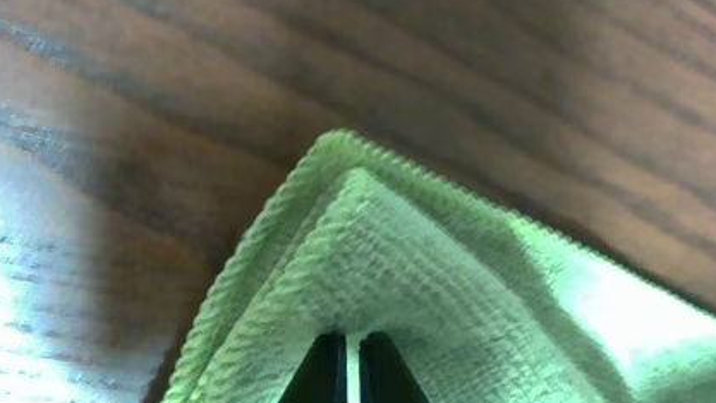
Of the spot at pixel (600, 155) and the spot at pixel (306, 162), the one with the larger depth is the spot at pixel (600, 155).
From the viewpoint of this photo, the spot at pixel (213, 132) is 0.100 meters away.
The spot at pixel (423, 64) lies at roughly 0.111 meters from the camera.
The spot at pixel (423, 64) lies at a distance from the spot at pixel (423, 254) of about 0.038 meters.
